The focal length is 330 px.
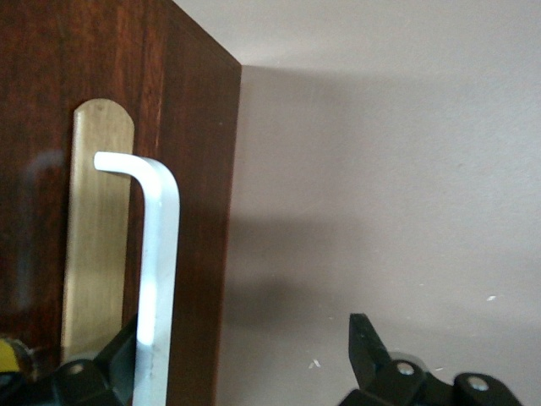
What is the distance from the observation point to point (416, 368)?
0.104m

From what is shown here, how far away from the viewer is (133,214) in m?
0.153

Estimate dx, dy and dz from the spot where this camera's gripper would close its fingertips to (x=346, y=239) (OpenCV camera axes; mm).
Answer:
(65, -37, 83)

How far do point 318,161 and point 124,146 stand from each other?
0.147 metres

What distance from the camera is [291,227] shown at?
26.1 centimetres

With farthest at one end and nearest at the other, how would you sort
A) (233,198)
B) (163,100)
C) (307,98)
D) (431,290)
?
(233,198) > (307,98) > (431,290) > (163,100)

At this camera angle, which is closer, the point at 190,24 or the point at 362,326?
the point at 362,326

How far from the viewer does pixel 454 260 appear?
22.3 centimetres

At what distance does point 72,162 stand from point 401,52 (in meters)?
0.219

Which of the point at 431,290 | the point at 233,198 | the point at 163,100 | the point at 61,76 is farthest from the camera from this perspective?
the point at 233,198

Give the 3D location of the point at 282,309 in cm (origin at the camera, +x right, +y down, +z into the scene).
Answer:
(0.8, 8.3, 26.5)

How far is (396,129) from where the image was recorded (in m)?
0.234

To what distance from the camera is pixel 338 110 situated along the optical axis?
0.810ft

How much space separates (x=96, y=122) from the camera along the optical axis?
0.134 m

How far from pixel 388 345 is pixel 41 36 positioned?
0.862 feet

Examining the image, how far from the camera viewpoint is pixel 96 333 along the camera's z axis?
0.141 metres

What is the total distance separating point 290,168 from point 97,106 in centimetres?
15.3

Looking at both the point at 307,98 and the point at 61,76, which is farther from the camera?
the point at 307,98

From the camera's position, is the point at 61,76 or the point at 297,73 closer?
the point at 61,76

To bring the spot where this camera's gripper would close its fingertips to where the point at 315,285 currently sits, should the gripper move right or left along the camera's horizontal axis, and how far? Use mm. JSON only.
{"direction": "right", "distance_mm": 44}

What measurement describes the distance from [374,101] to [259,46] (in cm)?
10.5

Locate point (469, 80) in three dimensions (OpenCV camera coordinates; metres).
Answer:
(0.132, -0.084, 0.217)

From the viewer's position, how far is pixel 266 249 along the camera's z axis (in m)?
0.269

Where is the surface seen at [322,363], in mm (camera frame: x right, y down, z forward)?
(39, 123, 256)

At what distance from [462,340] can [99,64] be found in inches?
10.51

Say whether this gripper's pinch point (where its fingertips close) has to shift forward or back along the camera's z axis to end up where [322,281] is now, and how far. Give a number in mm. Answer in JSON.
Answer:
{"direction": "forward", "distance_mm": 90}

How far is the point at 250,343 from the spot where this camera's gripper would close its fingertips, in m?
0.124
